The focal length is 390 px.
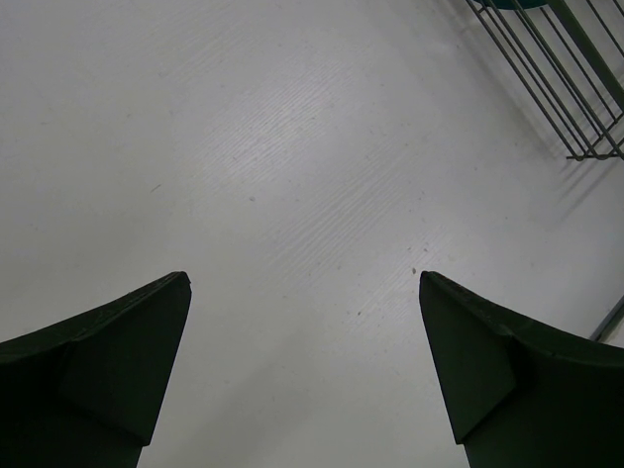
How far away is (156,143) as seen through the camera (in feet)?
1.09

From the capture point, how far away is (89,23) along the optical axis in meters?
0.32

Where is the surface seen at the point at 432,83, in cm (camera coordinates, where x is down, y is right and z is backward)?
(-15.5, 12.4, -39.7)

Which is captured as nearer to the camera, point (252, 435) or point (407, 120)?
point (252, 435)

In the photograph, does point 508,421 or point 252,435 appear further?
point 252,435

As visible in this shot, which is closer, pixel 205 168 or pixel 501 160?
pixel 205 168

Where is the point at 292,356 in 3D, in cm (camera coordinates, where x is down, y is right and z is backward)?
(11.2, -1.8, -35.3)

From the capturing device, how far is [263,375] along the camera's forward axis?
0.35 metres

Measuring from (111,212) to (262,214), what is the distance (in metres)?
0.13

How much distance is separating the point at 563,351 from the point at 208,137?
1.060ft

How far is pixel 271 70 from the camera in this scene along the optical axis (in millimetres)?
358

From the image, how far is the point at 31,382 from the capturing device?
69mm

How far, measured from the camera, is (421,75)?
0.39 m

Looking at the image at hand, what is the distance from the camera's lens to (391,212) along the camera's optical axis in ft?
1.25

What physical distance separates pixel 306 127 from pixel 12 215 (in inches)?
9.96

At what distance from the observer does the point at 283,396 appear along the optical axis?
0.35 m

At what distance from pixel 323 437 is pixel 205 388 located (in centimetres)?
12.0
